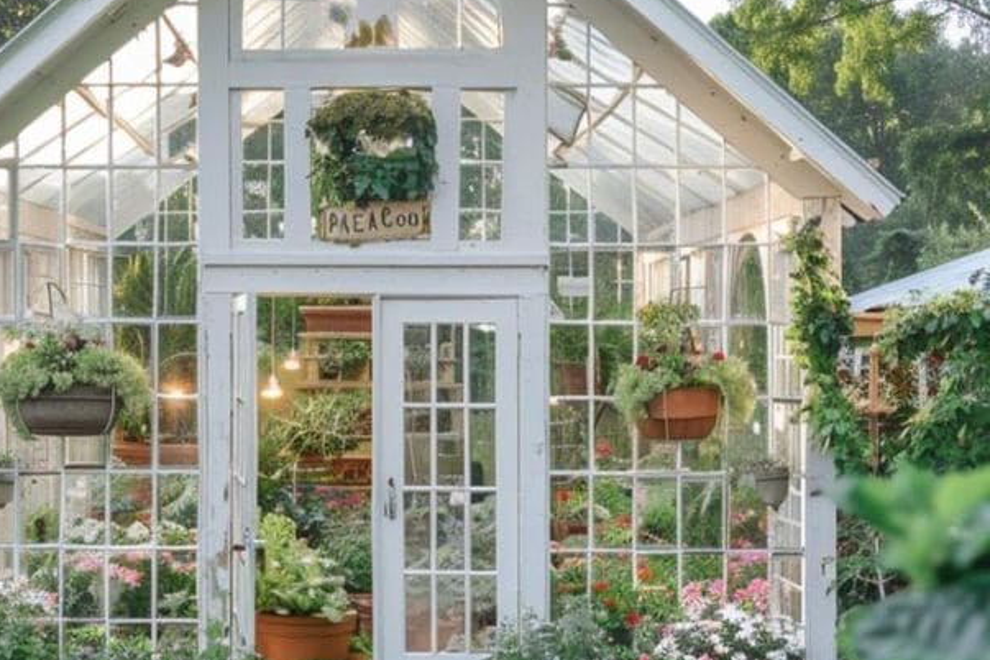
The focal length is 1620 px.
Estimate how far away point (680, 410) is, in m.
7.484
